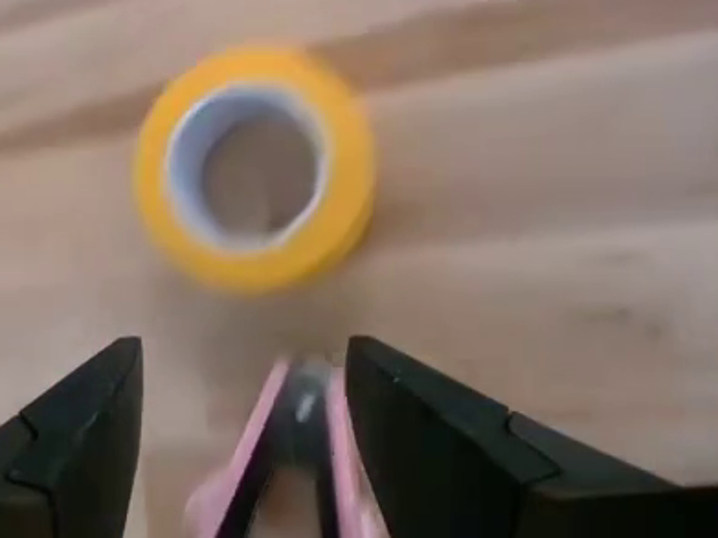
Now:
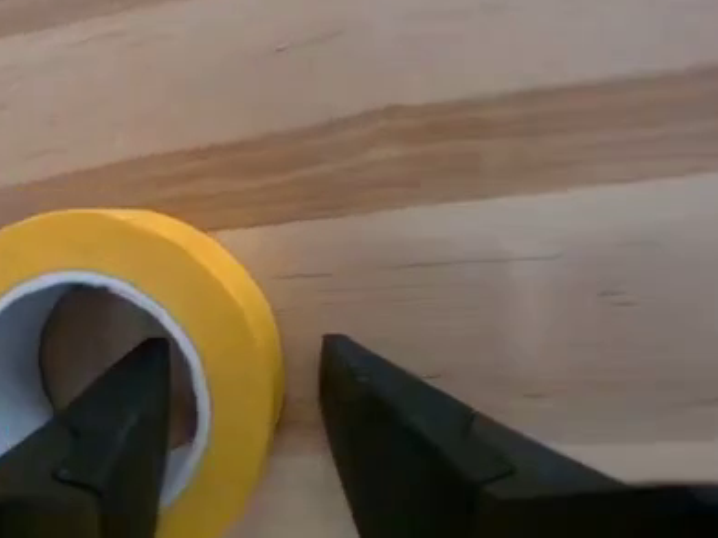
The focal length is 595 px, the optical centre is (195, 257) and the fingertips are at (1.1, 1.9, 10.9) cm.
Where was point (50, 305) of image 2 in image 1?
[218, 133]
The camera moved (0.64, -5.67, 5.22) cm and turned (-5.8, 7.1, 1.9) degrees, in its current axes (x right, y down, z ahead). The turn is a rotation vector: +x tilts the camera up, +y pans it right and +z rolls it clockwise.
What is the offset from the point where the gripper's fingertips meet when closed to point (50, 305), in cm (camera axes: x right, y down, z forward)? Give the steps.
In image 1: (218, 133)
Lens distortion: small
With the camera's turn undone = (218, 133) rotated by (5.8, -7.1, -1.9) degrees = (138, 68)
Shift in y = 68 − 305 = -237 px
Pixels from centre = 68 − 257 = -189 px
Depth = (focal length × move down − pixels from centre × move ahead) / shift = (595 × (-5.67) − (-189) × 5.22) / (-237) = (-3373.65 − (-986.58)) / (-237) = -2387.07 / (-237) = 10.1 cm
Right of the camera = (x − centre x) × depth / focal length = (50 − 195) × 10.1 / 595 = -2.5 cm
Down from the camera = (y − centre y) × depth / focal length = (305 − 257) × 10.1 / 595 = 0.8 cm
From the fingertips = (right, down, depth) − fingertips = (-2.5, 0.8, 10.1) − (1.1, 1.9, 10.9) = (-3.6, -1.1, -0.8) cm
Between the fingers? maybe
